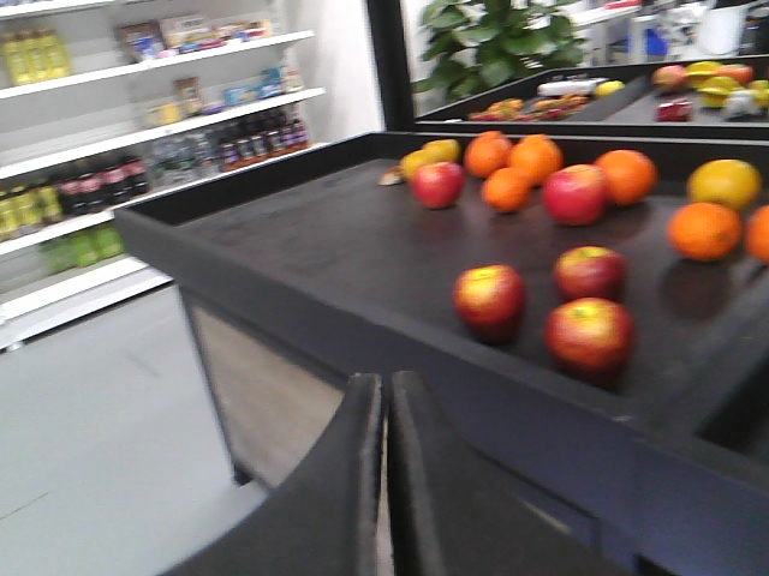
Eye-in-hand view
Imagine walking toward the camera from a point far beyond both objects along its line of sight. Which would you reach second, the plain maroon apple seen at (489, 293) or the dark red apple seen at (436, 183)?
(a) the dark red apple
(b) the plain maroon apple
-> (b) the plain maroon apple
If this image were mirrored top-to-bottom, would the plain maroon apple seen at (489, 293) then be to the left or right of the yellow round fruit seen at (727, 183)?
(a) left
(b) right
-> (a) left
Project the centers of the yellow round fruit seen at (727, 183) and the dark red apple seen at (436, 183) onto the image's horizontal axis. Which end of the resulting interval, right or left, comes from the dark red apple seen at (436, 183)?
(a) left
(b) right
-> (a) left
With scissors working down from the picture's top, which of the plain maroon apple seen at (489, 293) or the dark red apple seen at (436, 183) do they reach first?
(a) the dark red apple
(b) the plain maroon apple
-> (a) the dark red apple
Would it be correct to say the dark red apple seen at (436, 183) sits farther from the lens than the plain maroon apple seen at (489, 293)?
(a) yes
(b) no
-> (a) yes
